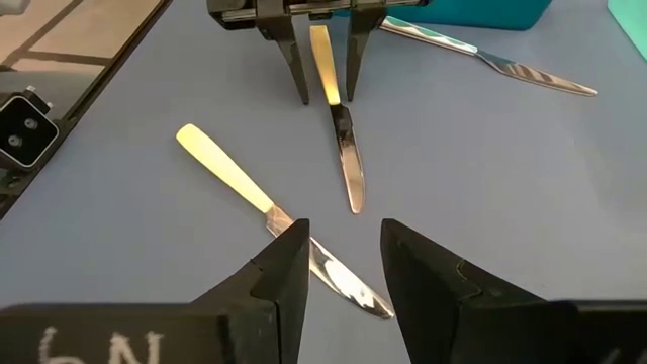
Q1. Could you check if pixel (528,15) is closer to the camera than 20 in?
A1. Yep

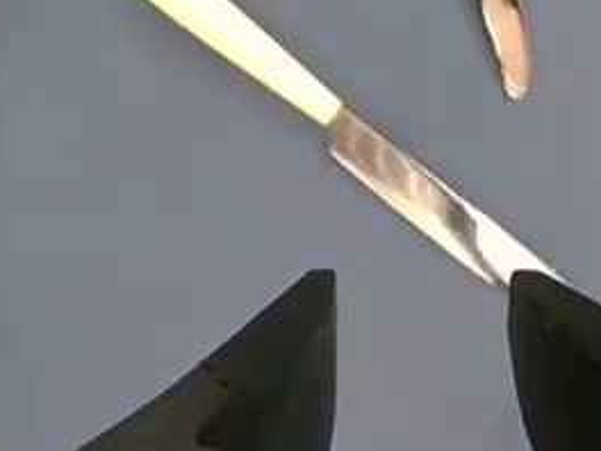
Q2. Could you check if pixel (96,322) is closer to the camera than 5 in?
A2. Nope

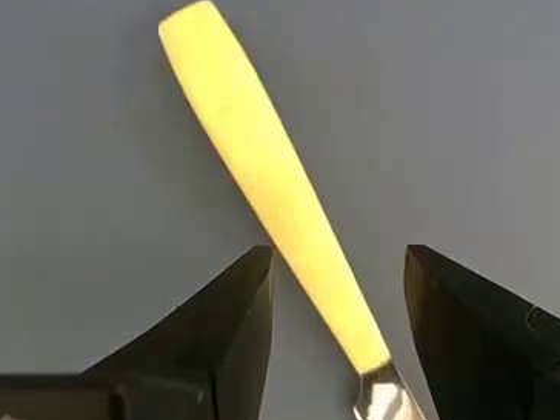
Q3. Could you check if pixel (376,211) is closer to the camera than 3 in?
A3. Nope

